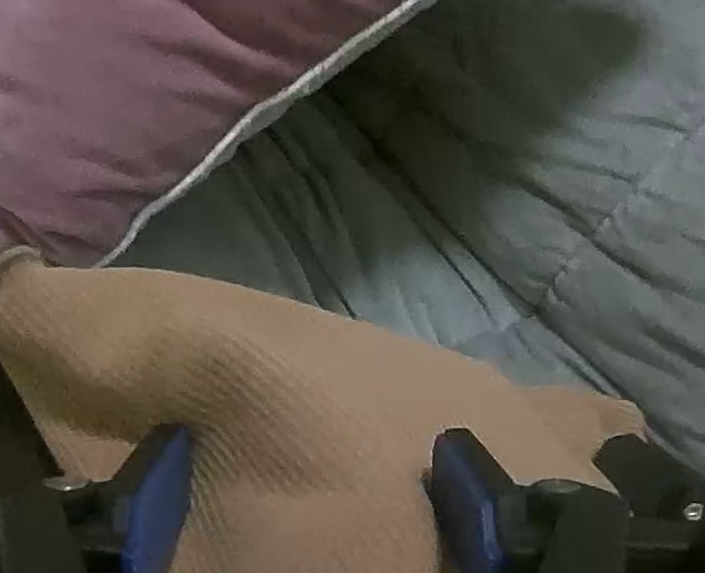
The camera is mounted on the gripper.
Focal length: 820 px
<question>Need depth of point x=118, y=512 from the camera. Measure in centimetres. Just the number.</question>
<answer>10.0</answer>
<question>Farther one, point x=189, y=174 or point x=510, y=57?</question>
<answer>point x=510, y=57</answer>
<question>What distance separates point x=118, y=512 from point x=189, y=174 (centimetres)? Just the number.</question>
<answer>22.4</answer>
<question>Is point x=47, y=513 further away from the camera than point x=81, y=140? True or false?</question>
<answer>False</answer>
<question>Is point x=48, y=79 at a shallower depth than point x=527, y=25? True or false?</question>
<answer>True</answer>
